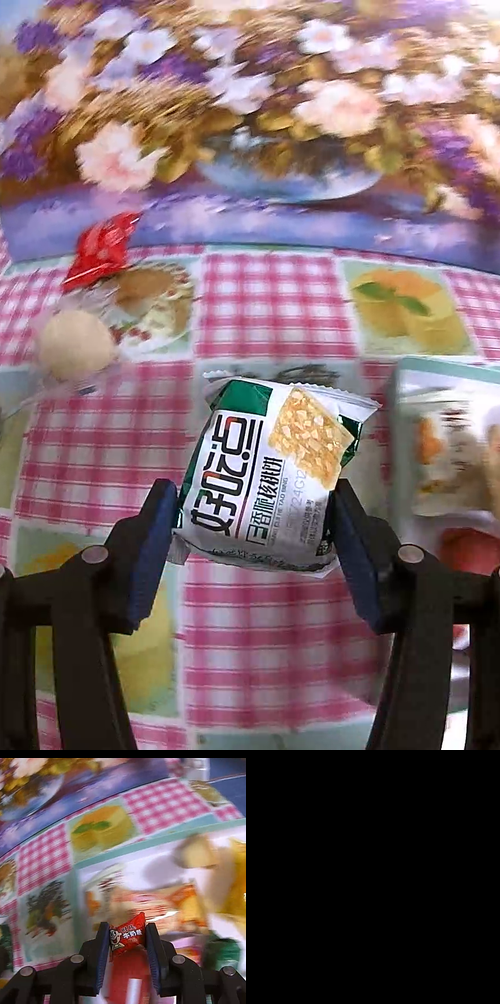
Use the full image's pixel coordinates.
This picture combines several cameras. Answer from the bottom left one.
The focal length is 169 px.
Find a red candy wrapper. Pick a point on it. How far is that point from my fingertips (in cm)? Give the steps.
Where the fingertips would meet: at (127, 928), depth ~ 12.9 cm
Red candy wrapper: at (127, 936), depth ~ 11.4 cm
Forward = object depth - fingertip depth = 11.4 - 12.9 = -1.5 cm
Right of the fingertips ~ 0.0 cm
Down from the fingertips ~ 0.1 cm
Total distance = sqrt(forward**2 + right**2 + down**2) = sqrt((-1.5)**2 + 0.0**2 + 0.1**2) = 1.5 cm
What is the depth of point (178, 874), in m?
0.21
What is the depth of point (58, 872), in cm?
26.2
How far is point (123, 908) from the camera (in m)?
0.15
